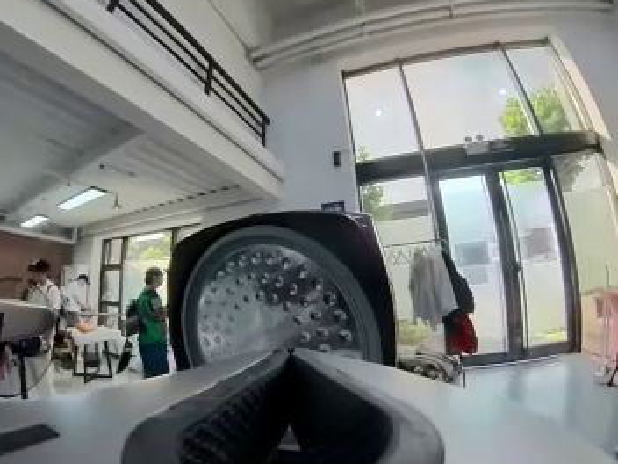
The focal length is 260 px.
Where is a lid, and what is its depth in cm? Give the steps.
Location: (269, 287)
Opposite edges: (281, 213), (282, 336)
Size in pixels = √((282 − 281)² + (336 − 213)²) = 123 px
Actual size ≈ 12.1 cm
Distance = focal length × actual size / size in pixels = 260 × 12.1 / 123 = 25.6 cm
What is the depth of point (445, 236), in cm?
294.4
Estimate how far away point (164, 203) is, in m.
4.282
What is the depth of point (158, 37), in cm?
201.3
